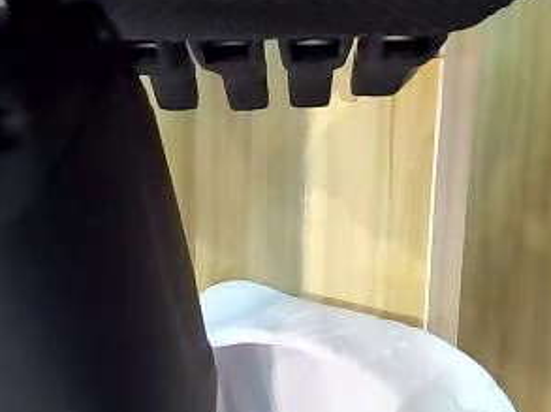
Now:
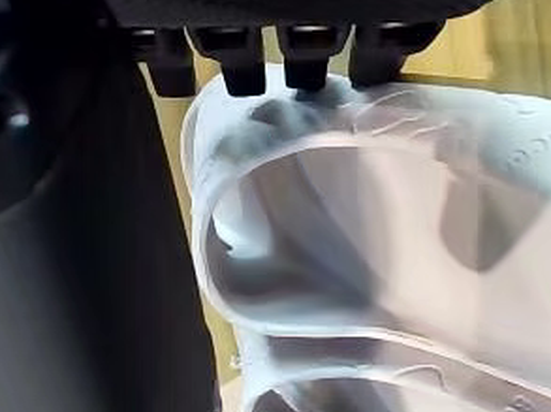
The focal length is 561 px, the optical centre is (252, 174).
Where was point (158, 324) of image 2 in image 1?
on the gripper
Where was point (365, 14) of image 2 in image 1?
on the gripper
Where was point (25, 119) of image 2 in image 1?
on the gripper
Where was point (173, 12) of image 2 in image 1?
on the gripper
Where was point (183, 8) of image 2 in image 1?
on the gripper
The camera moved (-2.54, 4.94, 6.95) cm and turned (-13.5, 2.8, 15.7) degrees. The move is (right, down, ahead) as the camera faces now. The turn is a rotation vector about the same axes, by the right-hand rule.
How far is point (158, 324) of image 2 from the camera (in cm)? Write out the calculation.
In image 1: it moves with the camera, so can't triangulate
Estimated depth ~ 6.5 cm
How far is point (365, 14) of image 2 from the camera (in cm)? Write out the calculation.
In image 1: it moves with the camera, so can't triangulate
Estimated depth ~ 6.8 cm
